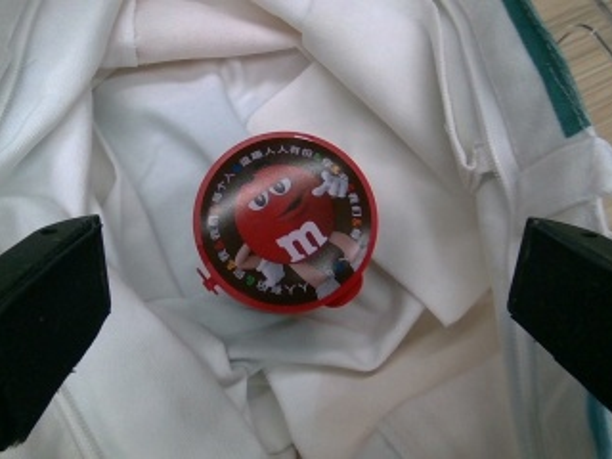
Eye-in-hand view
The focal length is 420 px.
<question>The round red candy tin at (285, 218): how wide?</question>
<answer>about 6.3cm</answer>
